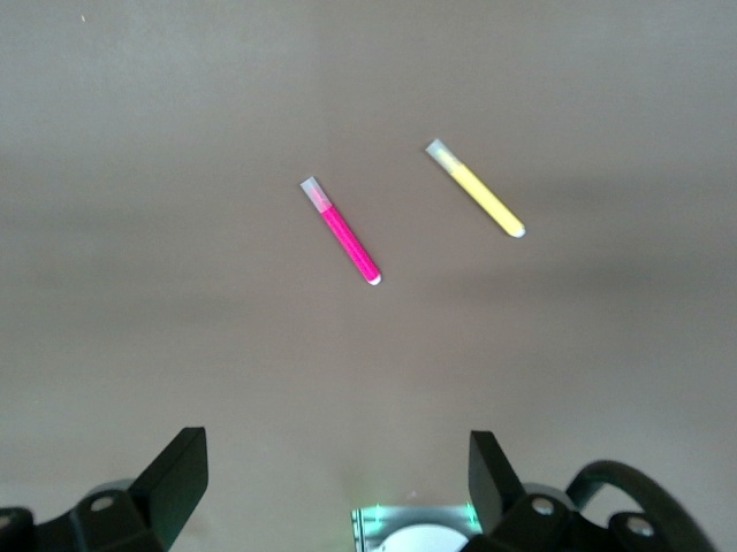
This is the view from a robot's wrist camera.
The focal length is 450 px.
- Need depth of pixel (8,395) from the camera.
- 57.6 centimetres.
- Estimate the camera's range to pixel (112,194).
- 46.8 centimetres.
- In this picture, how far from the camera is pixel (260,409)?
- 56.5 centimetres.
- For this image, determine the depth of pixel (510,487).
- 11.4 centimetres.
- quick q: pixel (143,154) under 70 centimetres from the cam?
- Yep.
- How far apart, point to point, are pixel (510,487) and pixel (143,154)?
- 46.6 centimetres.
